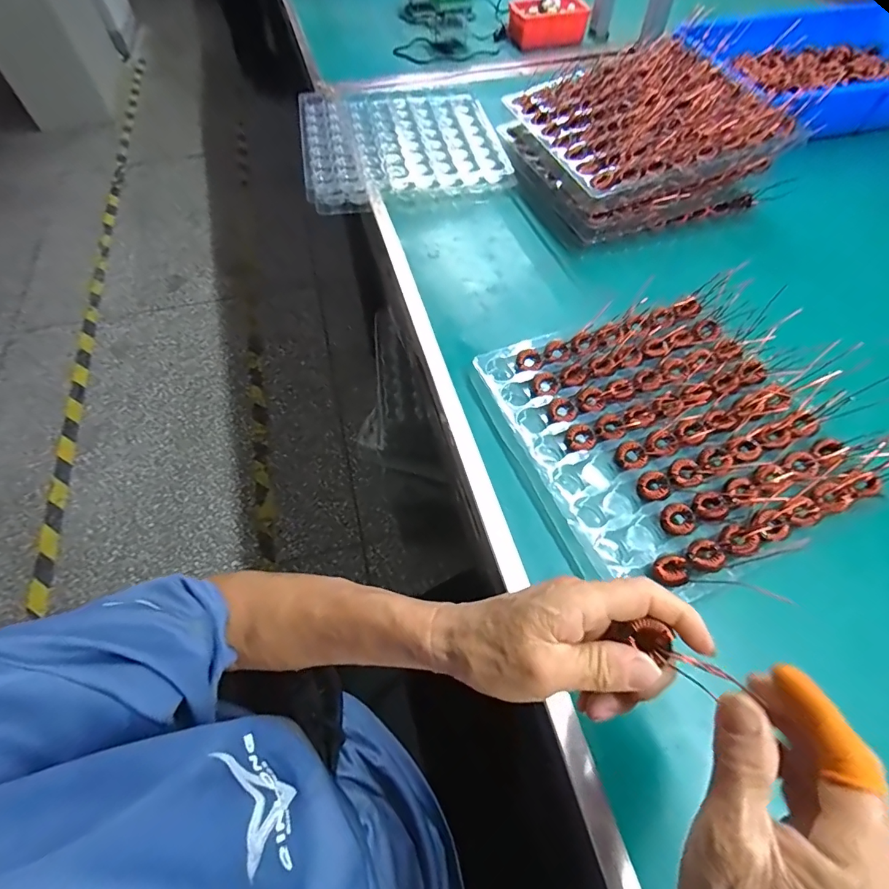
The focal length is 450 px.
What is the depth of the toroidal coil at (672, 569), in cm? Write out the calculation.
Opposite edges: (651, 570), (688, 570)
True span ≈ 2.9 cm
Span in the image = 688 − 651 = 37 px
Depth = focal length × true span / span in the image = 450 × 2.9 / 37 = 35.3 cm
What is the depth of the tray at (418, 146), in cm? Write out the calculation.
Opposite edges: (301, 154), (500, 139)
True span ≈ 31.4 cm
Span in the image = √((500 − 301)² + (154 − 139)²) = 200 px
Depth = focal length × true span / span in the image = 450 × 31.4 / 200 = 70.7 cm
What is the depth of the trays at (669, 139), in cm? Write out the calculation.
Opposite edges: (529, 201), (786, 105)
True span ≈ 37.8 cm
Span in the image = √((786 − 529)² + (201 − 105)²) = 274 px
Depth = focal length × true span / span in the image = 450 × 37.8 / 274 = 62.1 cm
